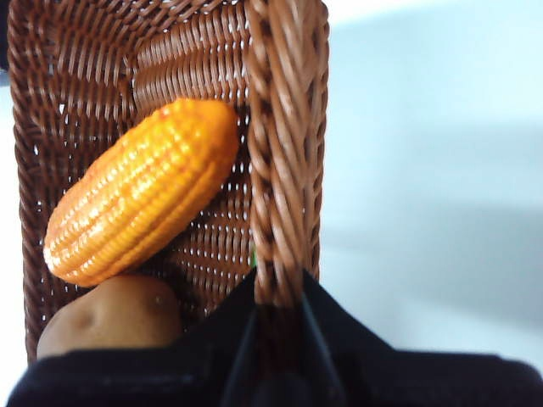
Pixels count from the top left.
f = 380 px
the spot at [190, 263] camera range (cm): 20.5
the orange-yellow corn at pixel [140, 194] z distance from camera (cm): 15.5
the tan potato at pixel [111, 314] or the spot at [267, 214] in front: spot at [267, 214]
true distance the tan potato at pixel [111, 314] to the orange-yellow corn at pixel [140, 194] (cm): 5.8
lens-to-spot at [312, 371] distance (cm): 9.6
